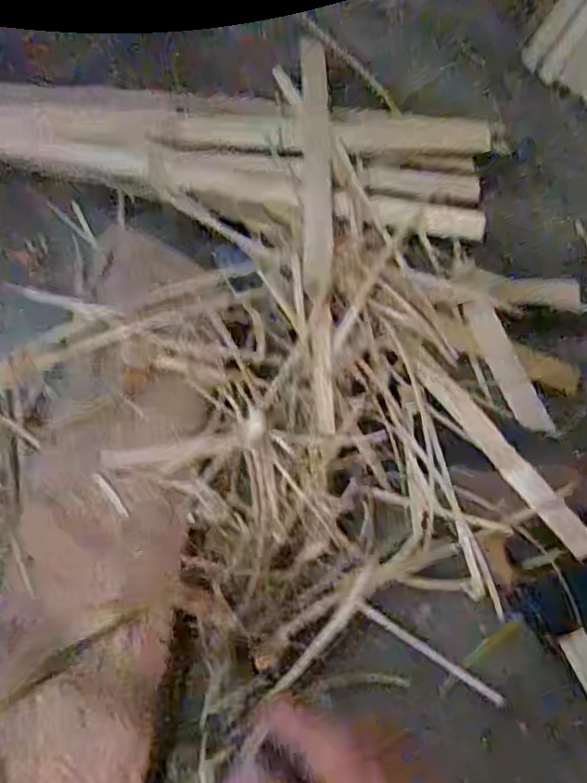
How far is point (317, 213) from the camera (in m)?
0.549
